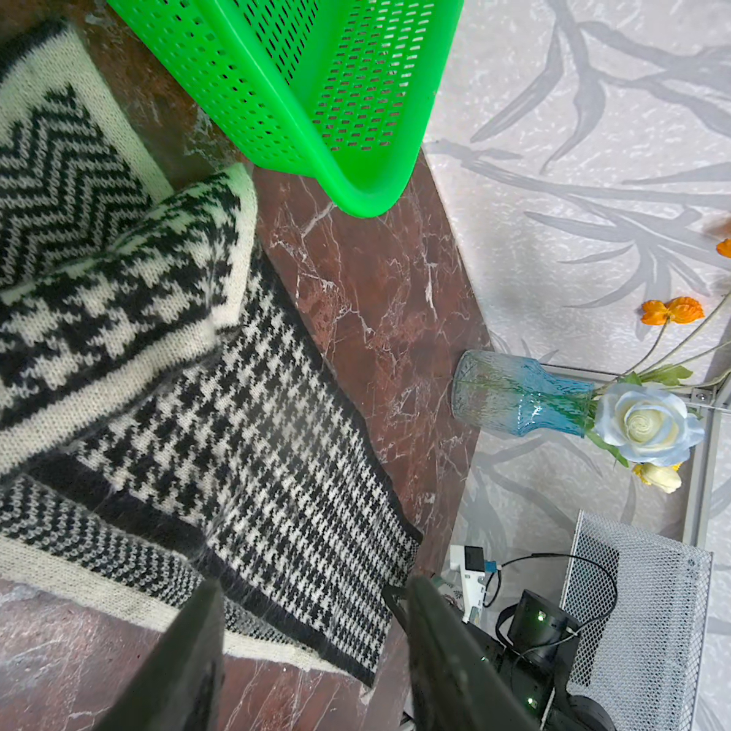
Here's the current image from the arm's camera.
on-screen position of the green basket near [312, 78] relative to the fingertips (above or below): above
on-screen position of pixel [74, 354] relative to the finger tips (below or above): above
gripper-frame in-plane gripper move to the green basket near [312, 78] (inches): 0.1 left, then 5.1 up
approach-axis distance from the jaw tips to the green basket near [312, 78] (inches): 12.4
